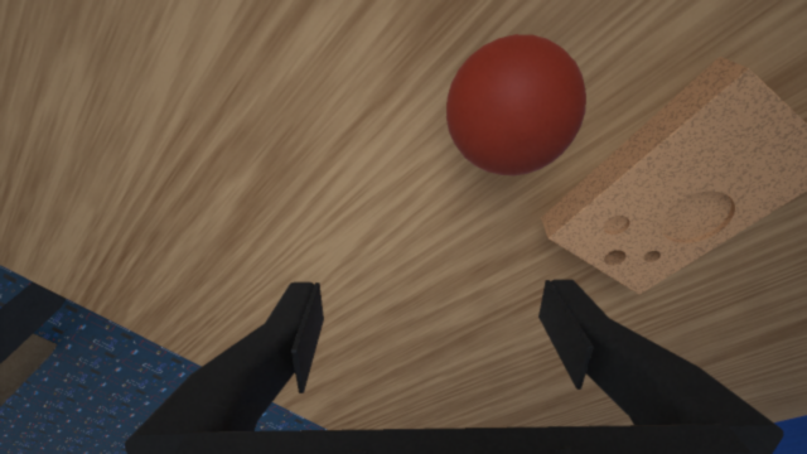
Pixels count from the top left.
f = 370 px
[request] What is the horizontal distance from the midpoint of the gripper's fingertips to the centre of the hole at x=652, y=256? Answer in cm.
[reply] 15.8
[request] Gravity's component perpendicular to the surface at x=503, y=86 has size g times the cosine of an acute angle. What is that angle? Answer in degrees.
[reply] 38
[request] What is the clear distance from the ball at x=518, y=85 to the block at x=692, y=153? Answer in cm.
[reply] 4.7
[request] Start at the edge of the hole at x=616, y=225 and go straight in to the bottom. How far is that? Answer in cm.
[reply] 0.4
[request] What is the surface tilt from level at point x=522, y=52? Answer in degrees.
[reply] 64
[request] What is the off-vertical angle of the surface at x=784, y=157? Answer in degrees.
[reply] 90
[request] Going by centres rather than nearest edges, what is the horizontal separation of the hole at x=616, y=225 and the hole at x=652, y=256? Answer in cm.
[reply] 3.8
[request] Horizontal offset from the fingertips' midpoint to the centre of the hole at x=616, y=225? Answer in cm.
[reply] 12.1
